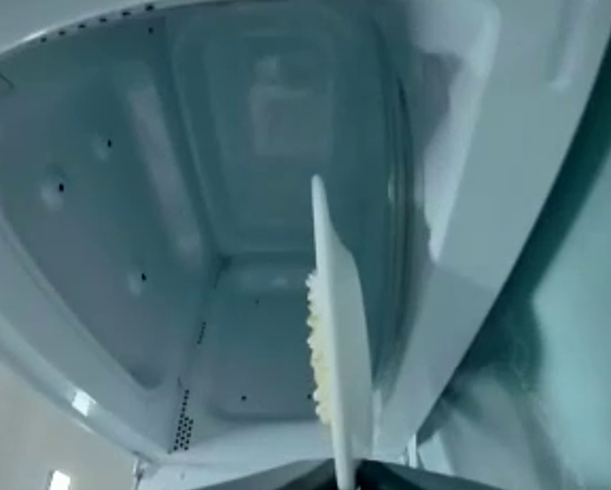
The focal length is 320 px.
The estimated depth of the surface at <548, 455> from the camera is 79 mm.
The estimated depth of the surface at <575, 230> from the camera is 79 mm.
The estimated depth of the surface at <270, 268> from the camera is 389 mm.
The estimated depth of the surface at <603, 255> from the camera is 68 mm.
